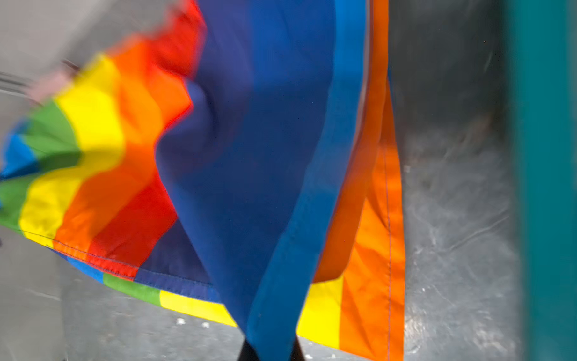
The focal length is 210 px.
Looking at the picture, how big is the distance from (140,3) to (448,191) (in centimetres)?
46.8

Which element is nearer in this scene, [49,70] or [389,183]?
[389,183]

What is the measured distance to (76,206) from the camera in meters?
0.207

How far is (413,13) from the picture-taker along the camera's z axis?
17.4 cm

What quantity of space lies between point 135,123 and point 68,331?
0.604 metres

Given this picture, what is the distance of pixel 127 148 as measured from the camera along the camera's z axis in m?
0.239

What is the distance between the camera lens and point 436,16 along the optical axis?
0.551ft

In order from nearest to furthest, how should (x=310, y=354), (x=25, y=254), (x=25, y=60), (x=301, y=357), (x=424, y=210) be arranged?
(x=301, y=357), (x=424, y=210), (x=310, y=354), (x=25, y=60), (x=25, y=254)

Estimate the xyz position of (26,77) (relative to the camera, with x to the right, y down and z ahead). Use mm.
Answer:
(-697, -259, 515)

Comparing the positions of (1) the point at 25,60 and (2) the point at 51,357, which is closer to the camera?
(1) the point at 25,60

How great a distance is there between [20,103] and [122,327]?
2.141 feet

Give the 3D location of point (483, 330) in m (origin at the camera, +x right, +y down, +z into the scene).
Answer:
(0.136, 0.099, 0.163)

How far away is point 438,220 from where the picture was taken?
0.171 meters

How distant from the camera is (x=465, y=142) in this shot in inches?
6.44

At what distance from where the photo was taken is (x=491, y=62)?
0.513ft

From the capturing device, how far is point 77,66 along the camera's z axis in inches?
16.55

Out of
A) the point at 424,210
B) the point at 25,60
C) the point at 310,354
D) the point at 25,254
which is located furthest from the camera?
the point at 25,254

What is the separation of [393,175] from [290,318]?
5.59 inches

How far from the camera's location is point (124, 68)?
233 mm

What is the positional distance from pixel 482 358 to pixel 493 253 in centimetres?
7.1

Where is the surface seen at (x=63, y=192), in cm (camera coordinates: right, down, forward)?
(-24.6, 1.2, 21.5)

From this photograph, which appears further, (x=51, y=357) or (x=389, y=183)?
(x=51, y=357)

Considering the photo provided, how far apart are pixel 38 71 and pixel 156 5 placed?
1.613 feet
